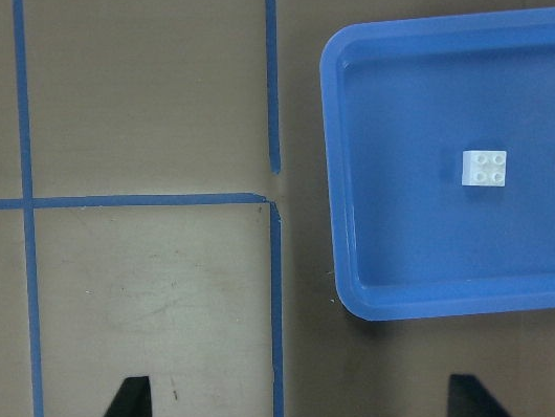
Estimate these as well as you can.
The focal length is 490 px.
If you stretched a string from point (18, 146) straight to point (206, 275), how long would it be? A rough figure will do. Use a full sentence.
Answer:
The actual distance between point (18, 146) and point (206, 275) is close to 0.22 m.
What distance is point (498, 135) from the camera at? A rough figure will do. Use a full sentence.
Answer:
The range from the camera to point (498, 135) is 0.46 m.
What's the depth of point (161, 110) in this frame? A rough figure will do. Use a full sentence.
Answer:
The camera sees point (161, 110) at a depth of 0.46 m.
